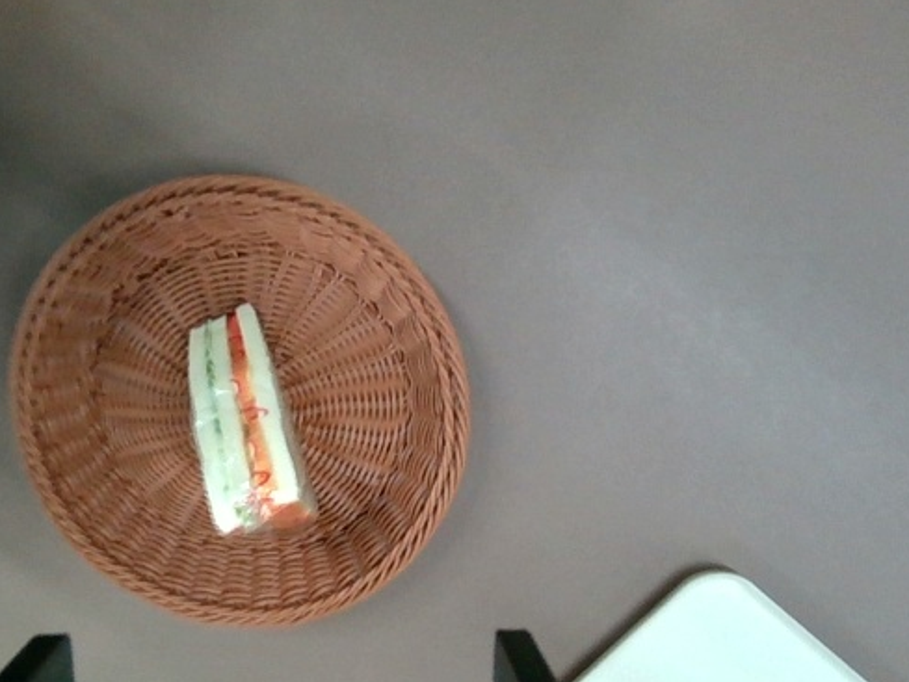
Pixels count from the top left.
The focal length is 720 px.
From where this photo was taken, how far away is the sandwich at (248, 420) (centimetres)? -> It's about 43.6 centimetres away.
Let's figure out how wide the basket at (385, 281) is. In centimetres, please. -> I'd estimate 29.1 centimetres.
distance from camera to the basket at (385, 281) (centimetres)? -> About 44.5 centimetres from the camera.
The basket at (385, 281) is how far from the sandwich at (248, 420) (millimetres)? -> Best guess: 120 millimetres.
